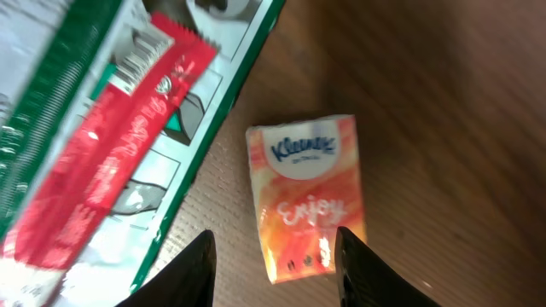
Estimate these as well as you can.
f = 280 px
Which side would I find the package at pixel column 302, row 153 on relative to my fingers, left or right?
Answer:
right
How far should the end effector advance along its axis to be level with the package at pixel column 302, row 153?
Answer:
43 mm
